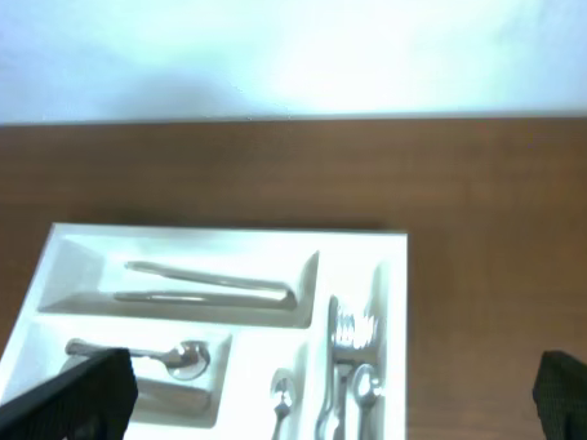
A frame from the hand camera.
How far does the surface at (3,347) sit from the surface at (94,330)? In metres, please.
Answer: 0.131
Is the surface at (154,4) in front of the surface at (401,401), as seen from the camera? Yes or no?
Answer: No
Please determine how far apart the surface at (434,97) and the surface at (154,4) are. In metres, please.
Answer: 0.371
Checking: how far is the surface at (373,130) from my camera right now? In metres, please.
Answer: 0.594
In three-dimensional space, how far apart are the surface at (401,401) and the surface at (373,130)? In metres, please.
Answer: 0.365
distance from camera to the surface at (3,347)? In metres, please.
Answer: 0.548
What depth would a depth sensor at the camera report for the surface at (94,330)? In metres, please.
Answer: 0.515
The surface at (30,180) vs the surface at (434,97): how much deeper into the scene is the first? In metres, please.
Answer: 0.113
